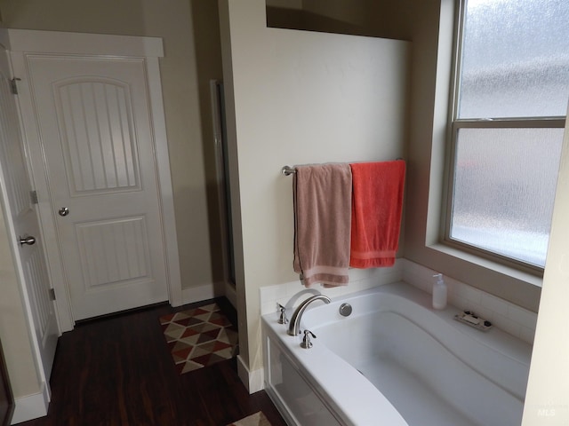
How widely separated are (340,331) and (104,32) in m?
2.57

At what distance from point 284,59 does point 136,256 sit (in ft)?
6.58

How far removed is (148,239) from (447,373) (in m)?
2.32

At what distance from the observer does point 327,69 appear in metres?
1.99

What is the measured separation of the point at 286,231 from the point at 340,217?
0.31 metres

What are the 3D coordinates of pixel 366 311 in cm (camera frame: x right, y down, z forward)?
(51, 61, 230)

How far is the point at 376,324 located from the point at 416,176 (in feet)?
3.14

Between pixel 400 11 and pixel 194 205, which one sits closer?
pixel 400 11

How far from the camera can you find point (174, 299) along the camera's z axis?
10.3 feet

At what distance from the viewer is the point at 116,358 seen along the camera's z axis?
8.11ft

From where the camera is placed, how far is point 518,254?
73.9 inches

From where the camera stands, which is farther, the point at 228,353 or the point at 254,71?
the point at 228,353

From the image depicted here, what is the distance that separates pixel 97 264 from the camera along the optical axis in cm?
290

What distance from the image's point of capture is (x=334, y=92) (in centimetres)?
204

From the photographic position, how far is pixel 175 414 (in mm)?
1981

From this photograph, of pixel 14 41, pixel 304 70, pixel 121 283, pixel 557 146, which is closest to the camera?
pixel 557 146

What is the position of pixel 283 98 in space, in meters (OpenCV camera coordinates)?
(-0.01, -0.59, 1.90)

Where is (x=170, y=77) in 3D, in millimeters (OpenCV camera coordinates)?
(-871, -1034, 2826)

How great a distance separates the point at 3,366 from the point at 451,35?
9.51 ft

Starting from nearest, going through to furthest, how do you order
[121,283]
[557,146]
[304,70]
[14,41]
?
[557,146] < [304,70] < [14,41] < [121,283]

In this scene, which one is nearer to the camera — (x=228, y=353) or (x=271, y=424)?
(x=271, y=424)

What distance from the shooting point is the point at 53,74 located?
2.54 metres

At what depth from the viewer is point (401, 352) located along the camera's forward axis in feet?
7.35
